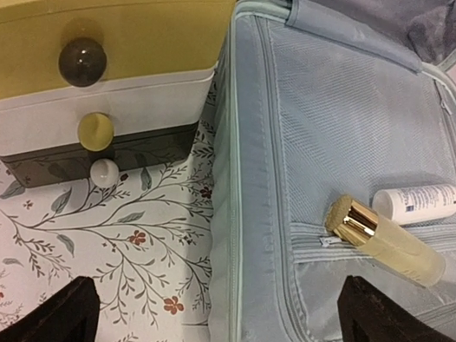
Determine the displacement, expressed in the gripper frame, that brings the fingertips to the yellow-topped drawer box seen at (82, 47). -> left: 3.0 inches / up: 2.9 inches / forward: 3.7 inches
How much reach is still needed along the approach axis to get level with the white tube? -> 6.5 inches
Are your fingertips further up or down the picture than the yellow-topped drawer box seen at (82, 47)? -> down
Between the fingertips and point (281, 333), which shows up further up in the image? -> the fingertips
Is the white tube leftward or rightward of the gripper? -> right
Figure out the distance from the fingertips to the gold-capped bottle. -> 9.2 inches
